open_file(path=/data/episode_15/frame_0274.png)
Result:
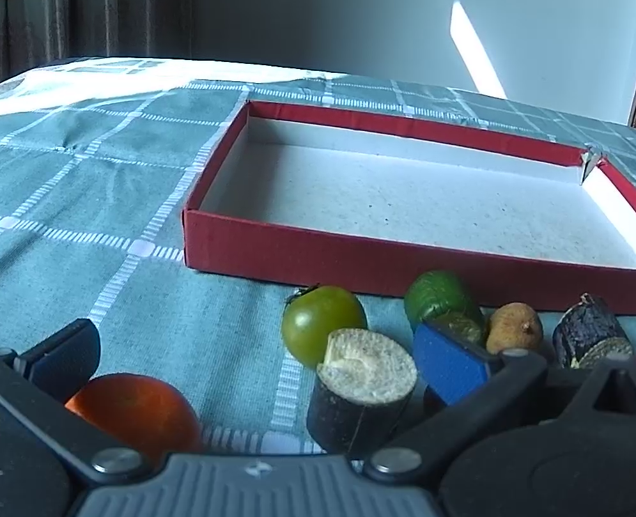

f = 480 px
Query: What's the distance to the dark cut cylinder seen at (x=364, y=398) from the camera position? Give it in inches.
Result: Close to 6 in.
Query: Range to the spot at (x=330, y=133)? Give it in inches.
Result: The camera is 15 in from the spot at (x=330, y=133).
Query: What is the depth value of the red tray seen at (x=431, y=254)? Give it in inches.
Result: About 8 in.
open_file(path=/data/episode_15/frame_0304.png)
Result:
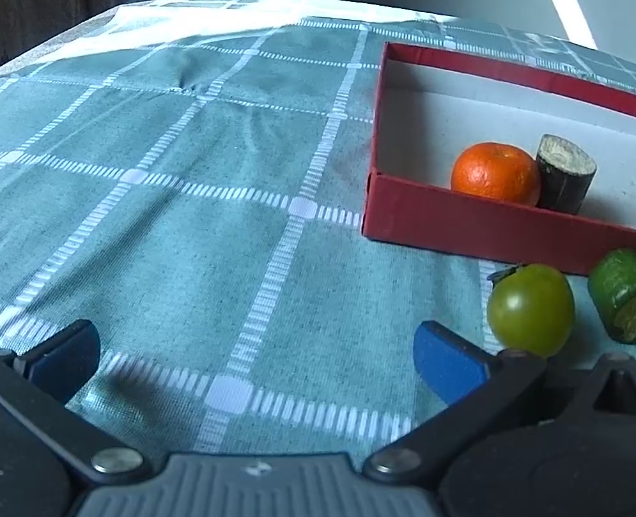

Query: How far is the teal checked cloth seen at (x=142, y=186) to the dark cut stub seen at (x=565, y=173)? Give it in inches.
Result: I'd say 8 in.
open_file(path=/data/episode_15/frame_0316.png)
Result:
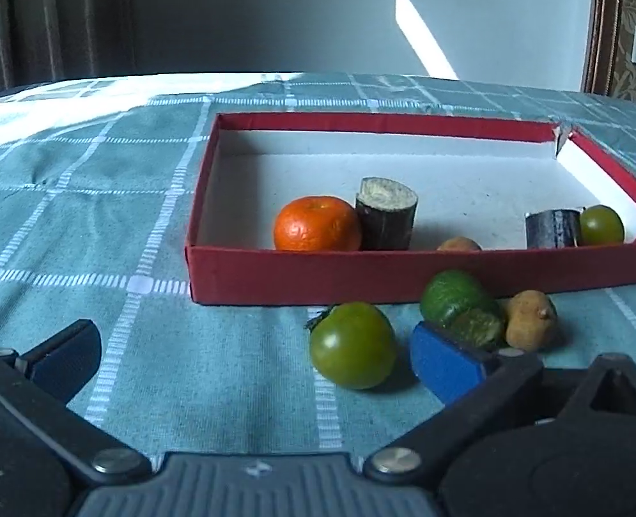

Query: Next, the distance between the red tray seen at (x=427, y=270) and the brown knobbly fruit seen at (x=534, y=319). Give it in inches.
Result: Roughly 2 in in a straight line.
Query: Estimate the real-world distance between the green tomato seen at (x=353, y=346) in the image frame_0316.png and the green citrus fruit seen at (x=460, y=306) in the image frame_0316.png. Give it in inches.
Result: Straight line: 2 in.
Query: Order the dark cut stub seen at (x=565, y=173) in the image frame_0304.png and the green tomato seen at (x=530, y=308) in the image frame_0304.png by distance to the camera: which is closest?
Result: The green tomato is nearer the lens.
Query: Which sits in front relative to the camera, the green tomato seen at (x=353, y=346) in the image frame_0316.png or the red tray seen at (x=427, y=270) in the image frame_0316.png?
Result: Going with the green tomato.
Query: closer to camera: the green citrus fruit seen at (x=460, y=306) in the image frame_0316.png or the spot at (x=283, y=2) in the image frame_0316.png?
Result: Closer: the green citrus fruit seen at (x=460, y=306) in the image frame_0316.png
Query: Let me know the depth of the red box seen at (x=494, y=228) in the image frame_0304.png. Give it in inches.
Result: It's roughly 8 in from the lens.
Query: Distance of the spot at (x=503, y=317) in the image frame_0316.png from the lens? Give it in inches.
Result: 8 in from the camera.
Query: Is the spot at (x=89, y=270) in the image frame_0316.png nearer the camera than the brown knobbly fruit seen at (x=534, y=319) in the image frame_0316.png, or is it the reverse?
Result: The brown knobbly fruit seen at (x=534, y=319) in the image frame_0316.png is in front.
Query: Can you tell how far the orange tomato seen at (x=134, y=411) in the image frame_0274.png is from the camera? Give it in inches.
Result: Estimated at 5 in.
